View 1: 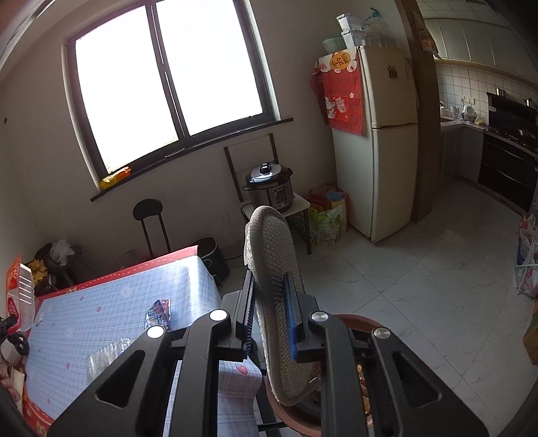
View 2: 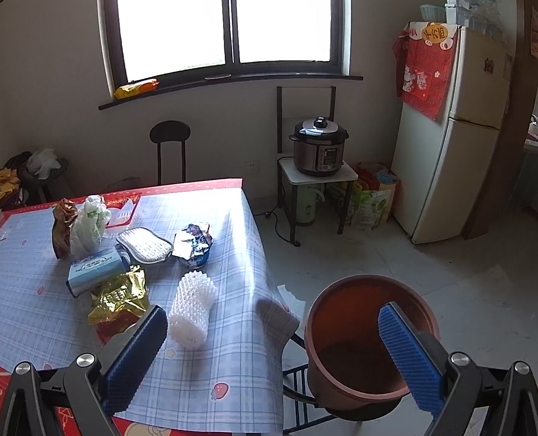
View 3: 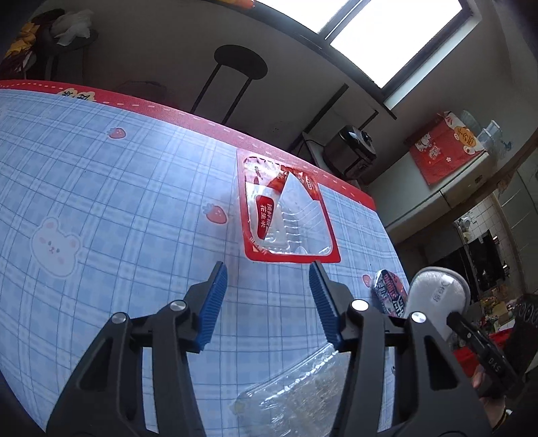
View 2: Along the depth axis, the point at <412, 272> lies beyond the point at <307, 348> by 0.96 metres.
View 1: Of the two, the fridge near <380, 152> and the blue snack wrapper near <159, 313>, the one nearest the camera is the blue snack wrapper.
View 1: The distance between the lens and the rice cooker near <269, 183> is 1.15 metres.
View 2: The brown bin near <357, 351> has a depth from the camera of 0.54 metres.
